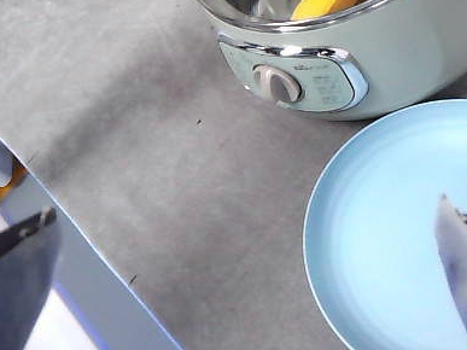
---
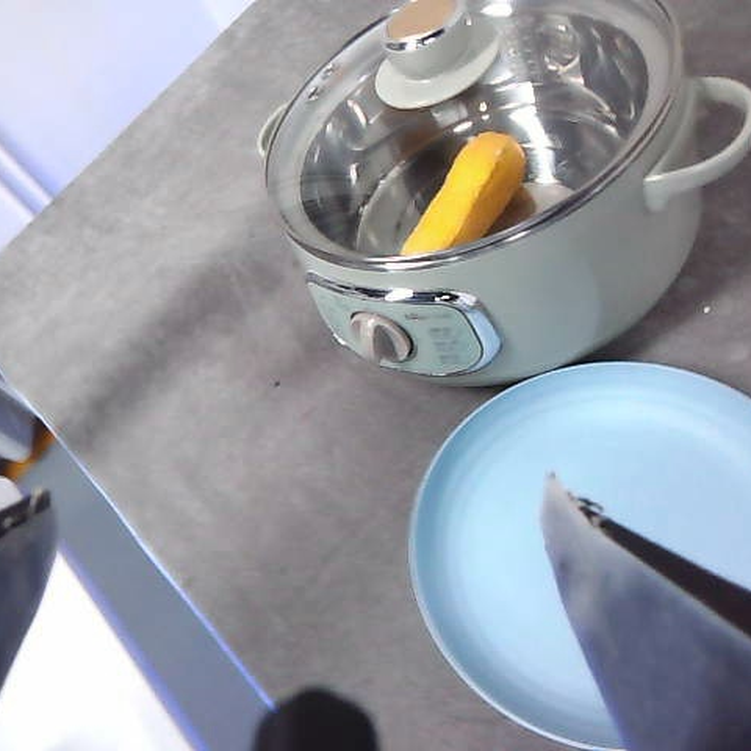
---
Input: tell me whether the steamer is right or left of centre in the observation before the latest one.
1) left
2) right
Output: 2
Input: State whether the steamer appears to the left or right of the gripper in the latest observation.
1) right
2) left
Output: 1
